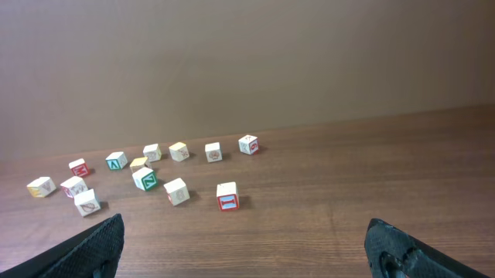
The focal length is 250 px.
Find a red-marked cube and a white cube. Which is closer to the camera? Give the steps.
Red-marked cube: at (78, 166), depth ≈ 55.5 cm
White cube: at (175, 188), depth ≈ 41.0 cm
Depths: 41.0 < 55.5
Answer: white cube
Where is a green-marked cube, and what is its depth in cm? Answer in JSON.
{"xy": [116, 159], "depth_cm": 55.5}
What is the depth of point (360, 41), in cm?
53.4
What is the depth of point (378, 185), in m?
0.379
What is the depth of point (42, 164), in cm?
66.5
